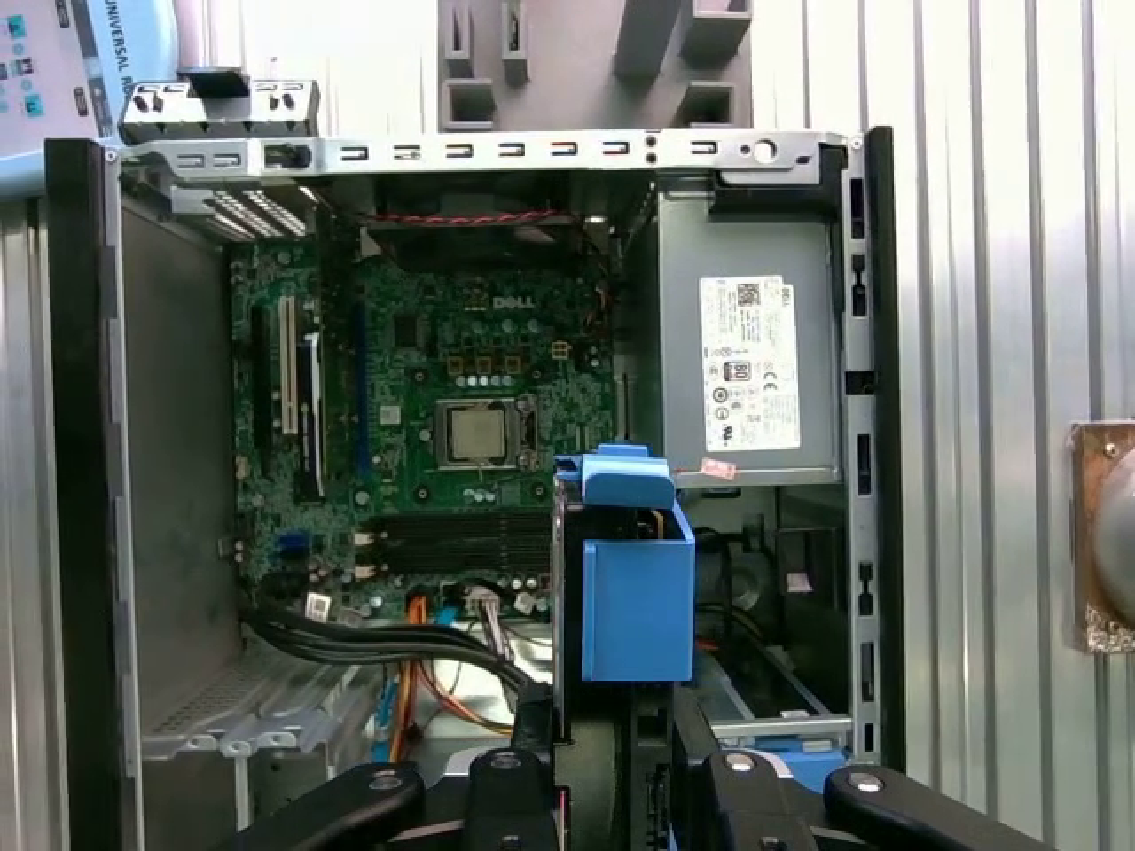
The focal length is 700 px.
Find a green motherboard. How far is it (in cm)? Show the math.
Location: (408, 406)
Endpoints: (234, 431), (613, 424)
Size in pixels = √((613 - 234)² + (431 - 424)²) = 379 px
True size ≈ 24.3 cm
Depth = focal length · true size / size in pixels = 700 · 24.3 / 379 = 44.9 cm
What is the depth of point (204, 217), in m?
0.365
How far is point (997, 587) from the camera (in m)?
0.479
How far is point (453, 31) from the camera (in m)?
0.438
